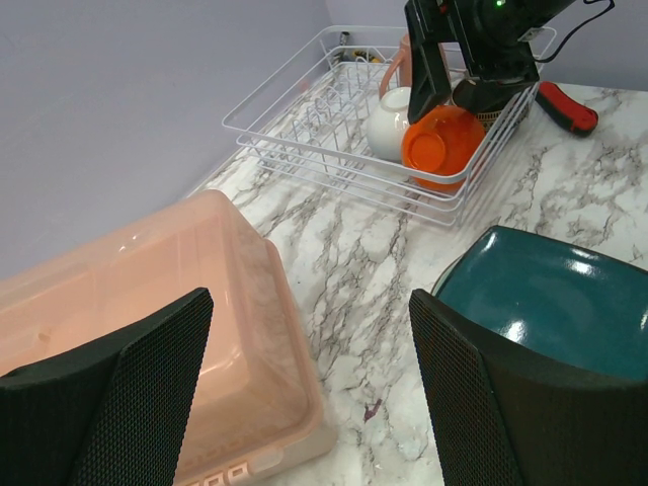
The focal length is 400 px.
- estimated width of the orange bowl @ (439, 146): 8.1 cm
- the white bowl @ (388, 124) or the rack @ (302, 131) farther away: the rack
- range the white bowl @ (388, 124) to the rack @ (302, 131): 24.3 cm
